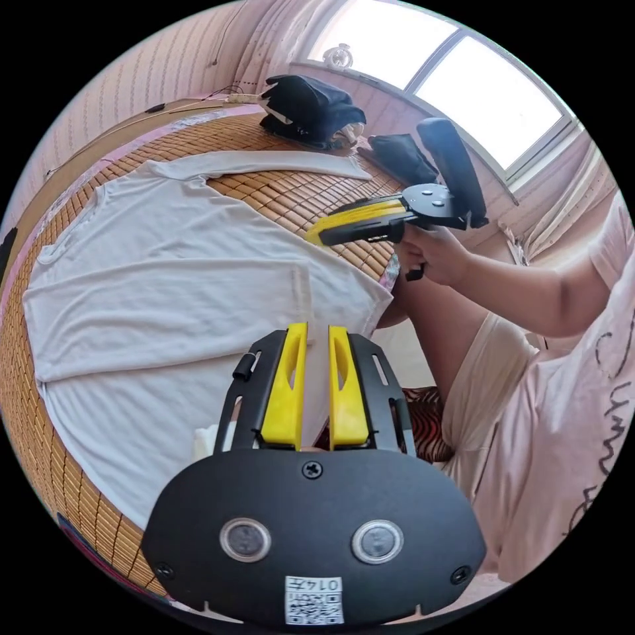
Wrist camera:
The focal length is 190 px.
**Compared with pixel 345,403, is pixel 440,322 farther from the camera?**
yes

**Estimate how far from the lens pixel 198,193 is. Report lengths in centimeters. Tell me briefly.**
Approximately 21.6 centimetres.

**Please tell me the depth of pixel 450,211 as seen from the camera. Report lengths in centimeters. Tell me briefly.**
The depth is 12.1 centimetres.

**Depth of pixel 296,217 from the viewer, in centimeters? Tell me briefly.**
Pixel 296,217 sits about 26.0 centimetres away.

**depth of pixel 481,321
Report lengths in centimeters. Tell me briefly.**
The depth is 22.1 centimetres.

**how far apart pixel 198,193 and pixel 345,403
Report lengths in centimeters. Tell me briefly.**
Straight line: 34.9 centimetres.

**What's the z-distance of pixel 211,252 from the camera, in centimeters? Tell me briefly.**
About 19.5 centimetres from the camera.

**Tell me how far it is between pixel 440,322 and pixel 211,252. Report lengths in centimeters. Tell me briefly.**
35.1 centimetres

